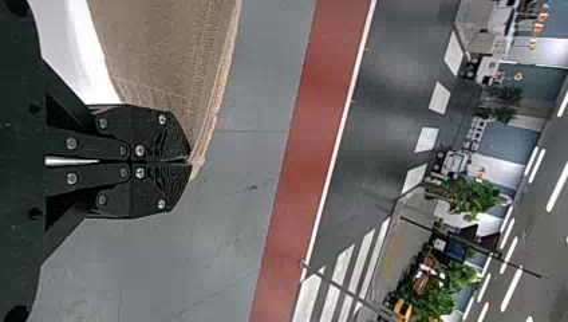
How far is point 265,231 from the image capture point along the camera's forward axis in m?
2.424

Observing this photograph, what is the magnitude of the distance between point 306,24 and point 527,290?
6910 millimetres

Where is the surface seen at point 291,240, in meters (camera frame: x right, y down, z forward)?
(0.029, 0.789, 2.834)

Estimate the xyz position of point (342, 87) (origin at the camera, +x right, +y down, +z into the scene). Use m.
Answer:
(0.502, -0.670, 2.712)

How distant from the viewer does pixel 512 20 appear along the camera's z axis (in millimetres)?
7329

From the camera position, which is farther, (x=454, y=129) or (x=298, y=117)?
(x=454, y=129)

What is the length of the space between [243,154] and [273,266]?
131.1cm

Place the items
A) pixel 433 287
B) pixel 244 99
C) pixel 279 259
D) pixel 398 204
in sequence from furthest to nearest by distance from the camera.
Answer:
pixel 433 287 → pixel 398 204 → pixel 279 259 → pixel 244 99

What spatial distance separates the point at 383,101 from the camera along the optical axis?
12.065 ft

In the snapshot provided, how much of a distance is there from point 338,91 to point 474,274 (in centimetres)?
1143.0

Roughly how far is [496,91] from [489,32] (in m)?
5.635

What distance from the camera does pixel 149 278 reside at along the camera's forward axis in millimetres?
1612

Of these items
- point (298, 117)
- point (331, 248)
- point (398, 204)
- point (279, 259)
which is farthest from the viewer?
point (398, 204)

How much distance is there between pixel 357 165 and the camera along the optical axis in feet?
11.845

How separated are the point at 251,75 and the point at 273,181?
0.878m

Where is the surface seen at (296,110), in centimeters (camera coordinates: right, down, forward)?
(6.4, -37.7, 224.1)

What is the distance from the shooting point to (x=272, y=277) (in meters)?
2.760

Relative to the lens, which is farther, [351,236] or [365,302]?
[351,236]

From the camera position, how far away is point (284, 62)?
1953 mm

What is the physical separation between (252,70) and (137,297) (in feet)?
4.715

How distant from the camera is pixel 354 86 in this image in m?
2.902

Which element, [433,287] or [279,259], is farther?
[433,287]

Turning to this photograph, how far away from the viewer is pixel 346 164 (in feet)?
10.900
